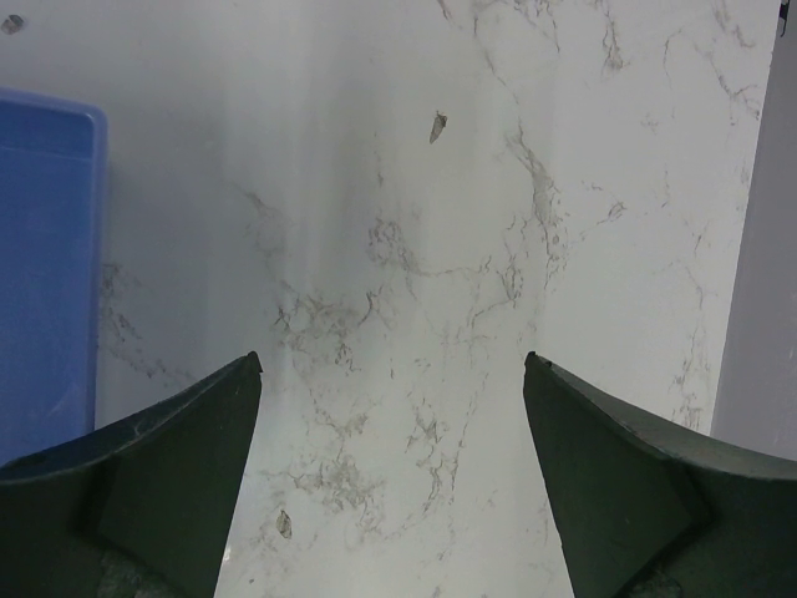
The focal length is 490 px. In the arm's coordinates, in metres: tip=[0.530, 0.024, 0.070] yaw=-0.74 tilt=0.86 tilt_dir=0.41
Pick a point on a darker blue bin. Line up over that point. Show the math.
Darker blue bin: pixel (44, 275)
Where the gripper would land: (335, 339)
Gap right in the picture ≈ -0.095 m
Gap up in the picture ≈ 0.028 m
Picture right, in the arm's axes = (cos(yaw), sin(yaw)) = (cos(-0.74), sin(-0.74)) = (0.738, -0.674)
Picture up, in the arm's axes = (-sin(yaw), cos(yaw)) = (0.674, 0.738)
Move = gap right × picture right + gap up × picture up = -0.095 × (0.738, -0.674) + 0.028 × (0.674, 0.738) = (-0.051, 0.085) m
Target = tip + move = (0.530, 0.024) + (-0.051, 0.085) = (0.479, 0.109) m
Length of the move = √((-0.051)² + 0.085²) = 0.099 m
Lined up already (within 0.02 m)? 0.099 ≥ 0.02, so no
